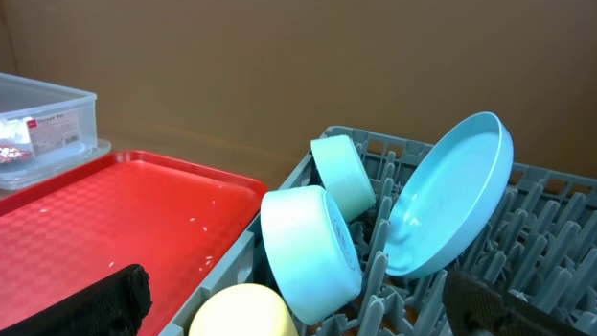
Q: What distance is the spot at pixel (294, 285) from the camera at? Use a full sentence.
A: The spot at pixel (294, 285) sits 0.216 m from the camera.
Q: Can you tell if the spot at pixel (442, 261) is more than 0.2 m away from the camera? Answer yes or no.
A: Yes
Q: Give me the range from the camera to the spot at pixel (530, 77). Use a full sentence.
A: The spot at pixel (530, 77) appears at a camera distance of 0.487 m.
Q: How far off is the spot at pixel (20, 225) from whoever took this picture? Use a full sentence.
A: The range from the camera to the spot at pixel (20, 225) is 0.370 m.
Q: distance from the spot at pixel (274, 219) to the spot at pixel (20, 225)? Use a full sentence.
A: The direct distance between the spot at pixel (274, 219) and the spot at pixel (20, 225) works out to 0.348 m.
Q: More than 0.11 m between the camera and the spot at pixel (274, 219)? Answer yes or no.
A: Yes
Q: Which object has the greater depth, the spot at pixel (349, 202) or the spot at pixel (488, 155)? Use a full sentence.
A: Between the spot at pixel (488, 155) and the spot at pixel (349, 202), the one that lies farther from the camera is the spot at pixel (349, 202).
Q: Measure how far the spot at pixel (442, 261) and the spot at pixel (294, 285) are from each other. Use a full sentence.
A: The distance separating the spot at pixel (442, 261) and the spot at pixel (294, 285) is roughly 0.117 m.
